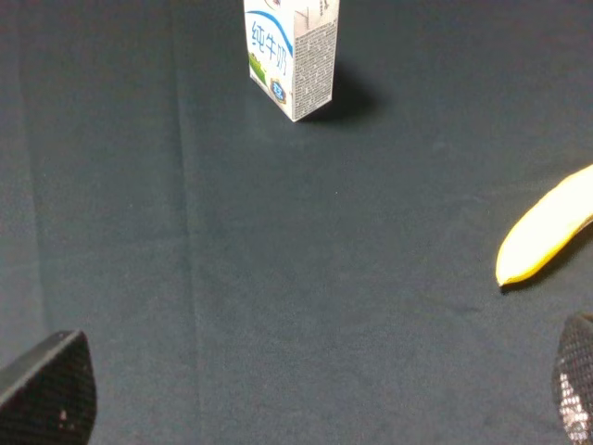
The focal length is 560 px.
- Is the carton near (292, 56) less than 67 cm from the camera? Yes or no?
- yes
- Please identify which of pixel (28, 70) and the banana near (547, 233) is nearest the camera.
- the banana near (547, 233)
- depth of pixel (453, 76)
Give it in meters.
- 0.466 m
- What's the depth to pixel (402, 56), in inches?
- 18.8 in
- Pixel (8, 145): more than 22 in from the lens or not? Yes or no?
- no
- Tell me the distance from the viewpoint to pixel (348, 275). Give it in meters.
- 0.366 m
